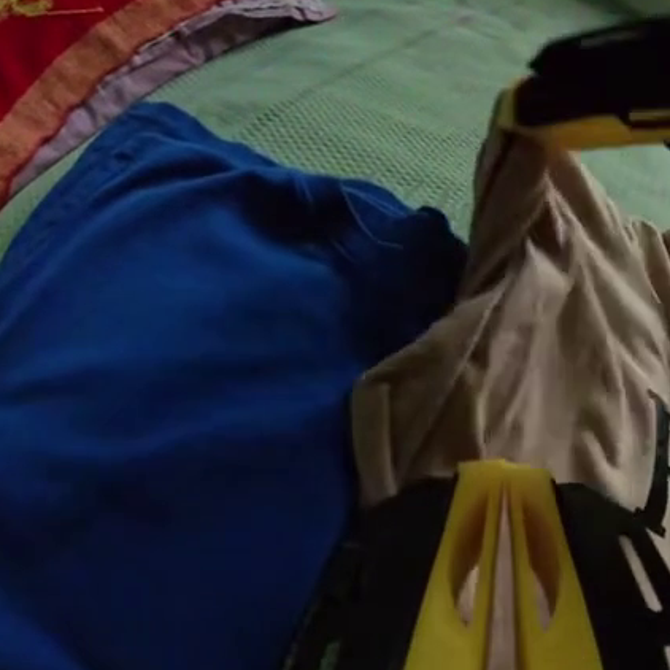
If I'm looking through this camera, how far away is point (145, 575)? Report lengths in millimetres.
193 mm
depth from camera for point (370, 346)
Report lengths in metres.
0.257 m
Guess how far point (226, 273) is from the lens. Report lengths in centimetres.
27.1 cm
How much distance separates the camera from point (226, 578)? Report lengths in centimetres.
19.2 cm
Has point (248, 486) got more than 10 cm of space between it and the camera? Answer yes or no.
Yes
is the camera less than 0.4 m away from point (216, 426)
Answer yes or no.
Yes
